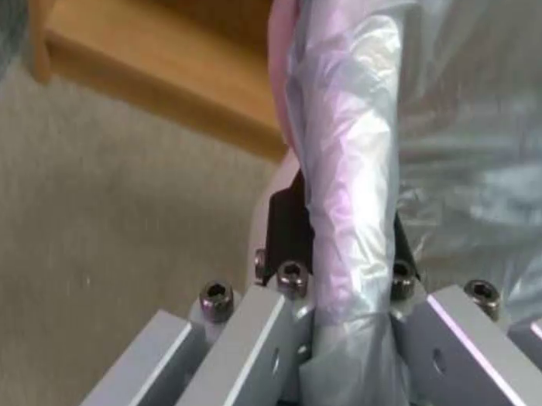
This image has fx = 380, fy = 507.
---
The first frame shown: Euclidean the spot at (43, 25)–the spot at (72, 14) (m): 0.03
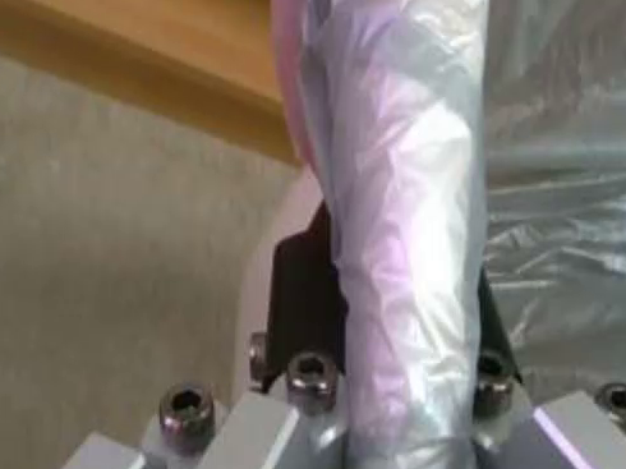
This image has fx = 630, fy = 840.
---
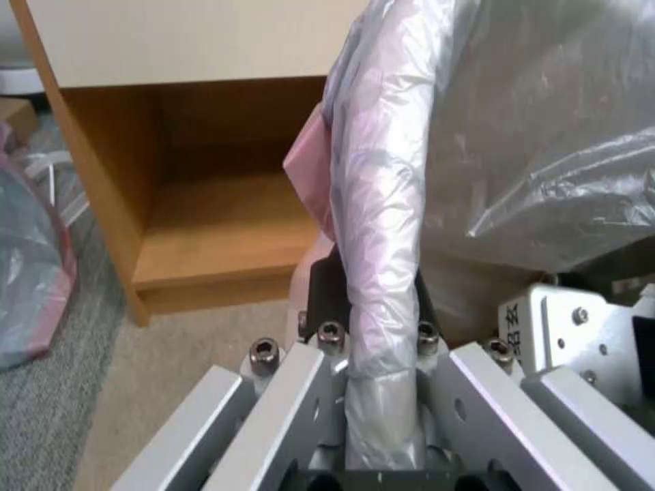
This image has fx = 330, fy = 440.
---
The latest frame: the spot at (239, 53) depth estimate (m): 0.34
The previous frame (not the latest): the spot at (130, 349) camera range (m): 0.43
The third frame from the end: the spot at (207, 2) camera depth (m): 0.51
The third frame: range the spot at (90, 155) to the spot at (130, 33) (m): 0.13
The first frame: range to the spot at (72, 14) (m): 0.41
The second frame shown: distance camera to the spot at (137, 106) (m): 0.50
